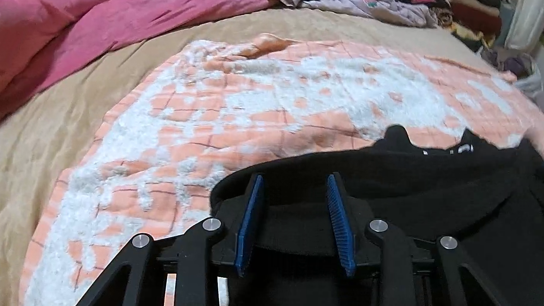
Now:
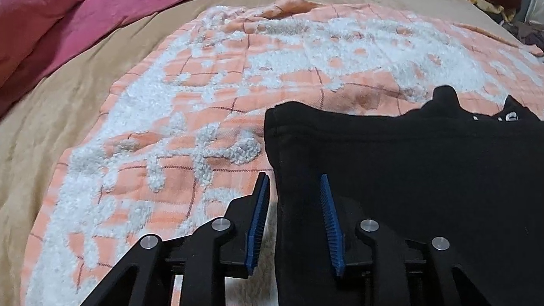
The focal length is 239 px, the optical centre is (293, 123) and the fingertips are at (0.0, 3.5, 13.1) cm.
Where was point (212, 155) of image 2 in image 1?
[190, 184]
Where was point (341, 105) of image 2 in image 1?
[300, 145]
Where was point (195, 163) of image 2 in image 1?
[177, 189]
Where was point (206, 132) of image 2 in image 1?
[185, 164]
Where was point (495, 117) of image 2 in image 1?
[447, 151]
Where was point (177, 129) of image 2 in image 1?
[162, 160]
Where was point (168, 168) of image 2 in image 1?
[155, 192]
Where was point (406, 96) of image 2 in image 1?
[361, 134]
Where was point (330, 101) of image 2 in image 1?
[289, 141]
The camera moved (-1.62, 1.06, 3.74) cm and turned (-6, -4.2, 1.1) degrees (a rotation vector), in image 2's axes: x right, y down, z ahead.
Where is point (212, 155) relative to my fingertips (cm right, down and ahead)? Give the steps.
In image 1: (190, 184)
Lens distortion: too large to triangulate
Estimated depth ≈ 15.0 cm
Right of the camera ≈ -5.4 cm
Down from the camera ≈ 2.1 cm
Offset = (right, down, depth) - fingertips = (-5.4, 2.1, 15.0) - (0.0, 3.5, 13.1) = (-5.4, -1.4, 1.9) cm
Would the fingertips close on that exact spot? no
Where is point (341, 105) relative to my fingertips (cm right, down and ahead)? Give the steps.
In image 1: (300, 145)
Lens distortion: too large to triangulate
Estimated depth ≈ 18.4 cm
Right of the camera = (x - centre x) * depth / focal length = (341 - 293) * 18.4 / 239 = 3.7 cm
Down from the camera = (y - centre y) * depth / focal length = (105 - 123) * 18.4 / 239 = -1.4 cm
Offset = (right, down, depth) - fingertips = (3.7, -1.4, 18.4) - (0.0, 3.5, 13.1) = (3.7, -4.9, 5.3) cm
Would the fingertips close on that exact spot? no
